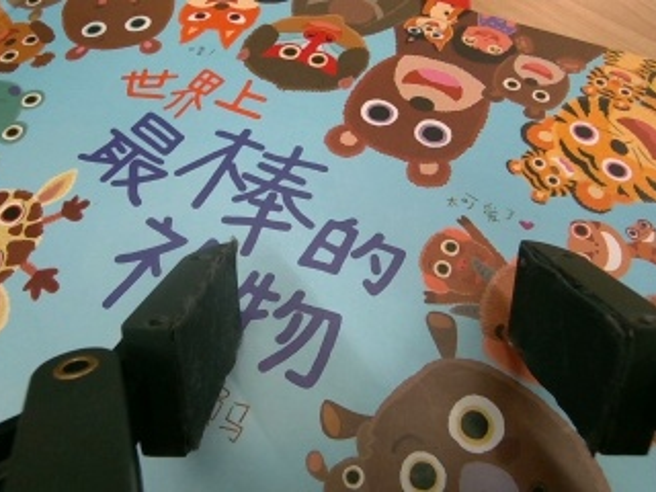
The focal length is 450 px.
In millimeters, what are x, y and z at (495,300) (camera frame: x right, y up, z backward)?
(41, -13, -108)

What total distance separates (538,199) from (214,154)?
9.4 centimetres

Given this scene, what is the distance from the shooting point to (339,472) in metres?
0.091

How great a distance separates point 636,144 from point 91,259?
0.522ft

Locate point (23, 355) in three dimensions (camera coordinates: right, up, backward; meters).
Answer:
(-0.071, -0.026, -0.105)

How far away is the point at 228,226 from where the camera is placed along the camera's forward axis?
12.1 centimetres

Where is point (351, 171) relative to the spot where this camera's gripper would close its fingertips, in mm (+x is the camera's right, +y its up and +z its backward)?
(-5, 28, -17)

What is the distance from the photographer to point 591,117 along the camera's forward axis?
13.7cm

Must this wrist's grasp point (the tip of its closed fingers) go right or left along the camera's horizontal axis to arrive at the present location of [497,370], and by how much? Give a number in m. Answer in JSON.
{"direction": "right", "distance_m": 0.027}

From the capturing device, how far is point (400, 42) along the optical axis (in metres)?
0.156

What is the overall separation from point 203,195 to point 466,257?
74 mm

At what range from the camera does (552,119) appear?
0.448 ft

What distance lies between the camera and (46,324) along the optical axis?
0.358 ft

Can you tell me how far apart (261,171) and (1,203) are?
74mm

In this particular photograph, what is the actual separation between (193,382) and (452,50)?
0.139 meters

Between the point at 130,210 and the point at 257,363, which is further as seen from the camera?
the point at 130,210

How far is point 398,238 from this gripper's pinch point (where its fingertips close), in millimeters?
12

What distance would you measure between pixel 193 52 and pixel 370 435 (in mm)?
137

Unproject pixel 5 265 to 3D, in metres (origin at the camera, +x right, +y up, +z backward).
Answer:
(-0.084, -0.005, -0.117)

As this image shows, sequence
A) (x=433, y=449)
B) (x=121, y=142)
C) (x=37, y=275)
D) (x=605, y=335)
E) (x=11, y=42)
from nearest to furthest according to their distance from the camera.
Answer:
(x=605, y=335)
(x=433, y=449)
(x=37, y=275)
(x=121, y=142)
(x=11, y=42)

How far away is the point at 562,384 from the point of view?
73mm

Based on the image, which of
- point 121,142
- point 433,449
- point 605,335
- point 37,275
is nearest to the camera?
point 605,335

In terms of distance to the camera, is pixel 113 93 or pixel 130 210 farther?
pixel 113 93

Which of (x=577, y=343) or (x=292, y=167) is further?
(x=292, y=167)

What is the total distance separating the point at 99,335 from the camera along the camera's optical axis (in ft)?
0.352

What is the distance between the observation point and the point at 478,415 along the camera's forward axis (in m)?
0.096

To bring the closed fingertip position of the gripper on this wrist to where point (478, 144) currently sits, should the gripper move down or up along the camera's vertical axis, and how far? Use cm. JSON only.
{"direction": "up", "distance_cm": 3.7}
